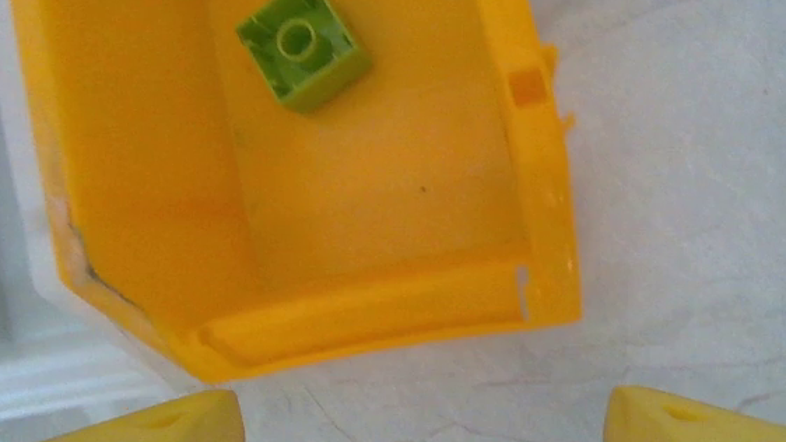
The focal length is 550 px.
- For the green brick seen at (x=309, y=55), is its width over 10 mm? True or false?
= True
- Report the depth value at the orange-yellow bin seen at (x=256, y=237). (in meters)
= 0.202
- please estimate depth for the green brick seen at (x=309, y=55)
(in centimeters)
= 17.6
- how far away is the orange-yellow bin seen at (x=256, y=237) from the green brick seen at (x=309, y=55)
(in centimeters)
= 6.9
